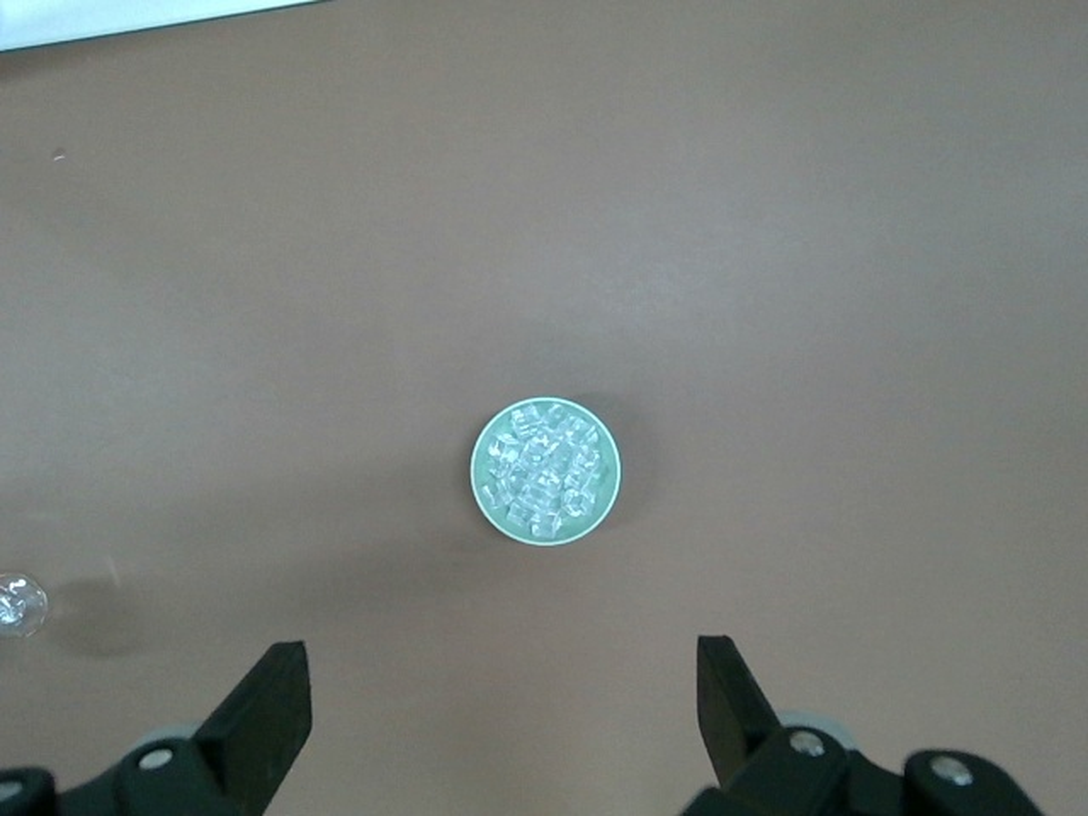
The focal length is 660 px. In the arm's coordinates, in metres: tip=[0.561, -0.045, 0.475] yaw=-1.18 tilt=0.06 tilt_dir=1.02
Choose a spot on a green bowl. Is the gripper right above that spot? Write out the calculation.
Green bowl: at (583, 526)
Where the gripper would land: (550, 445)
Error right in the image: about 0.030 m
Error up in the image: about -0.072 m
Image right, in the arm's axes = (cos(yaw), sin(yaw)) = (cos(-1.18), sin(-1.18)) = (0.381, -0.925)
Image up, in the arm's axes = (-sin(yaw), cos(yaw)) = (0.925, 0.381)
Move = error right * image right + error up * image up = 0.030 * (0.381, -0.925) + (-0.072) * (0.925, 0.381) = (-0.055, -0.055) m
New position = tip + move = (0.561, -0.045) + (-0.055, -0.055) = (0.506, -0.100) m
Length of the move = sqrt((-0.055)^2 + (-0.055)^2) = 0.078 m
Lined up (within 0.02 m)? 0.078 >= 0.02, so no
